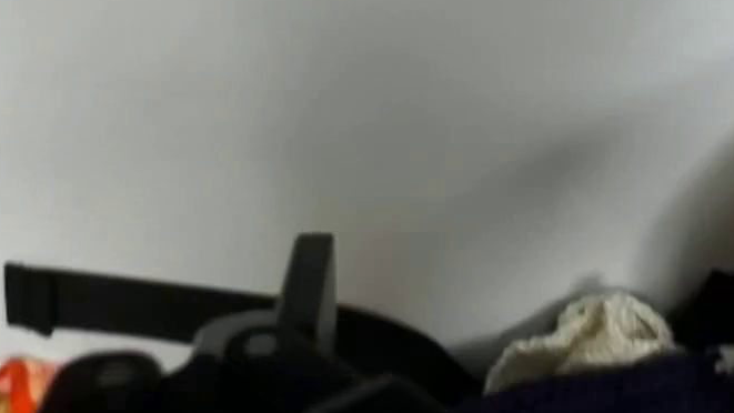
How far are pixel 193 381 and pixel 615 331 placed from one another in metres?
0.257

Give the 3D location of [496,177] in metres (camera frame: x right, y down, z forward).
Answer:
(0.052, -0.012, 0.324)

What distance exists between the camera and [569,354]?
13.48 inches

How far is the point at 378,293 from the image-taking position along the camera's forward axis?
14.44 inches

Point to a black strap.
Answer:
[137,306]

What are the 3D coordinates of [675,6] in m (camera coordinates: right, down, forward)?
(0.106, -0.069, 0.274)

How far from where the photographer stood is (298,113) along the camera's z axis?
0.991ft

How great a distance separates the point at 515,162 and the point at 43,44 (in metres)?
0.177

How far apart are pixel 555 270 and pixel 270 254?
0.125m

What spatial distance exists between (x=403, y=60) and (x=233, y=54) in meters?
0.060

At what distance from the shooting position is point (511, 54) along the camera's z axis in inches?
11.27

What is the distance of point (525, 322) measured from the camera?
38.1cm

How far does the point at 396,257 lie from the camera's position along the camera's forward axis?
35.2 centimetres

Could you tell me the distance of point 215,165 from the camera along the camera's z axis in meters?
0.318

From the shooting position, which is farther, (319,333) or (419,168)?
(419,168)

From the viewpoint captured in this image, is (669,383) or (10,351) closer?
(669,383)

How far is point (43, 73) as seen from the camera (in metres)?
0.289

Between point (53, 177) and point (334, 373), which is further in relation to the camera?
point (53, 177)
